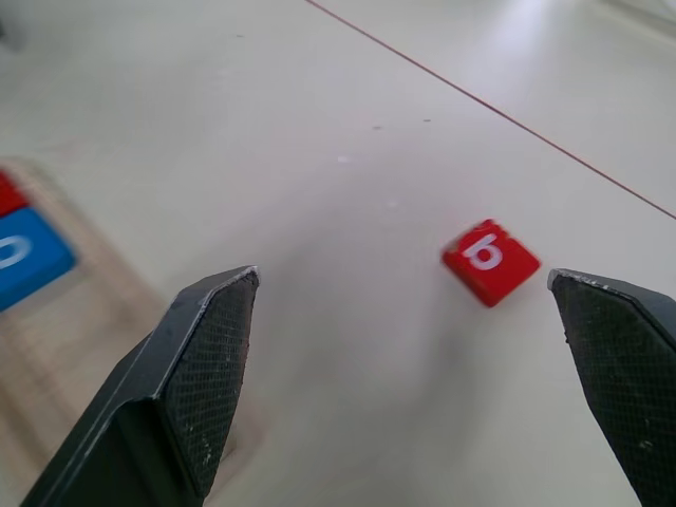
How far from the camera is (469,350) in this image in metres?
0.155

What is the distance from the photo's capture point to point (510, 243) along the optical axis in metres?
0.175

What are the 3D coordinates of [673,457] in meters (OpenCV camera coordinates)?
(0.052, 0.031, 0.063)

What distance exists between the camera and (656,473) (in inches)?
2.61

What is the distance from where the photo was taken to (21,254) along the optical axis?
0.489 ft

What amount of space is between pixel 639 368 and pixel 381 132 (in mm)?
173

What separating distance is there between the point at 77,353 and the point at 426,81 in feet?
0.738

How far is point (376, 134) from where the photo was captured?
0.714ft

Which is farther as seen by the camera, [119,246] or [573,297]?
[119,246]

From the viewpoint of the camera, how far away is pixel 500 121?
0.773ft

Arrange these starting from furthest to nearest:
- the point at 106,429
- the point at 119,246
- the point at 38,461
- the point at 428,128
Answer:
the point at 428,128 > the point at 119,246 > the point at 38,461 > the point at 106,429

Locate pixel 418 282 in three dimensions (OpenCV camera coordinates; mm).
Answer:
(35, 12, 170)

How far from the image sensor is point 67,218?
0.167m

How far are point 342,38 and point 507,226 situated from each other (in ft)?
0.524

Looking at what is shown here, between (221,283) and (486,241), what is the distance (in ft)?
0.417

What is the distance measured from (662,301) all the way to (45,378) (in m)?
0.167

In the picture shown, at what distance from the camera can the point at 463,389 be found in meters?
0.146

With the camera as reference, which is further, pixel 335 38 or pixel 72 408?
pixel 335 38

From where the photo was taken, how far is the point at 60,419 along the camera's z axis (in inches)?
5.01

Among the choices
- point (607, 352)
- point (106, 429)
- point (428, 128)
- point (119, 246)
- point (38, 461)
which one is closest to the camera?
point (106, 429)

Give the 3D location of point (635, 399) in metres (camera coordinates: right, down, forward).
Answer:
(0.052, 0.025, 0.071)

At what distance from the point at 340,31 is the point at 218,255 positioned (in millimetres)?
181

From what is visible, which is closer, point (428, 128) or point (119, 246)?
point (119, 246)
